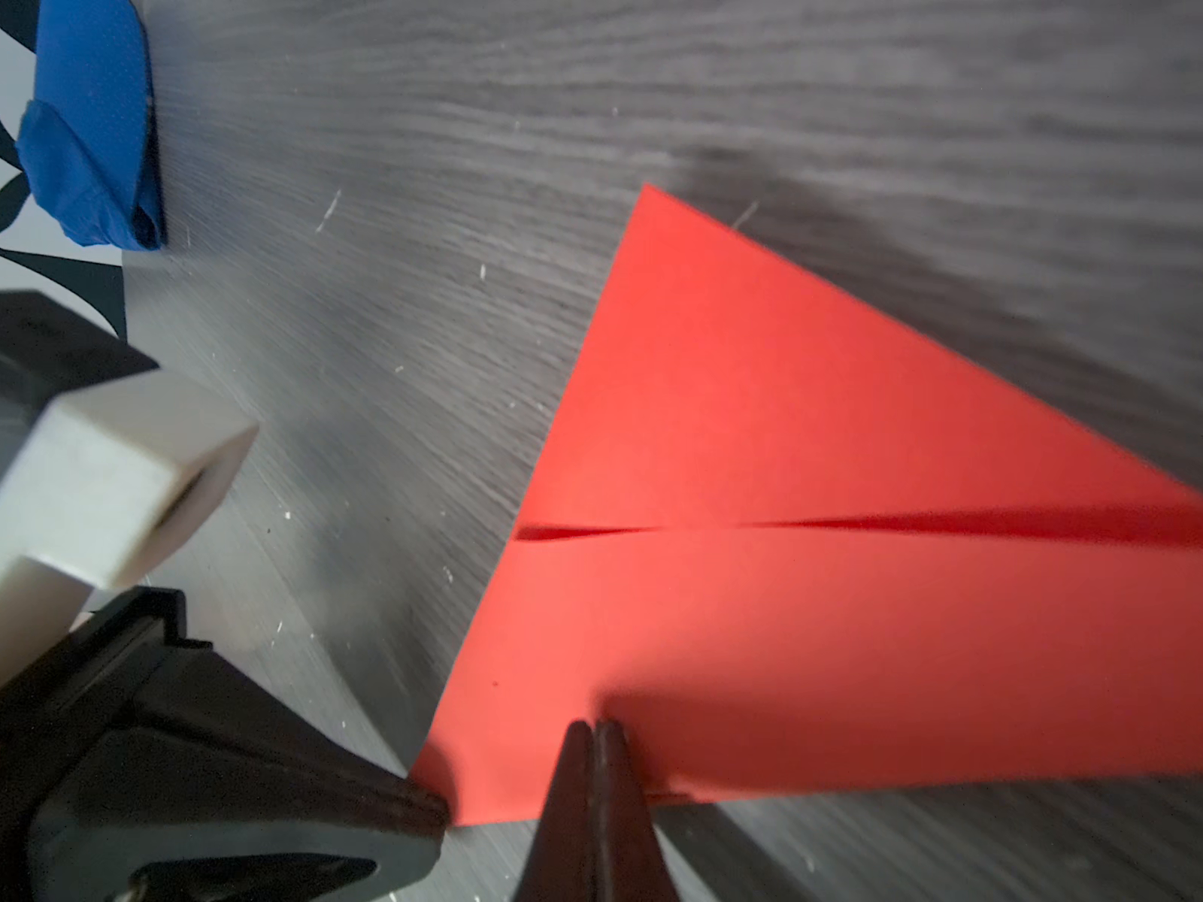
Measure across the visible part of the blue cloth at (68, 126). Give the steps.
Real size ≈ 8.1 cm
Opposite edges: (19, 131), (151, 119)
Size in the image = √((151 − 19)² + (131 − 119)²) = 133 px
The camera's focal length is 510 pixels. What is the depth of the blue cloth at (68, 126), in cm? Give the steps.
Depth = focal length × real size ÷ size in the image = 510 × 8.1 ÷ 133 = 31.1 cm
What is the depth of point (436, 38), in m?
0.111
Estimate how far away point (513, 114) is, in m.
0.097
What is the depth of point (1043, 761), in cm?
5.2
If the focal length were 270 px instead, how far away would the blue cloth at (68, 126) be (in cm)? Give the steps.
Depth = focal length × real size ÷ size in the image = 270 × 8.1 ÷ 133 = 16.4 cm
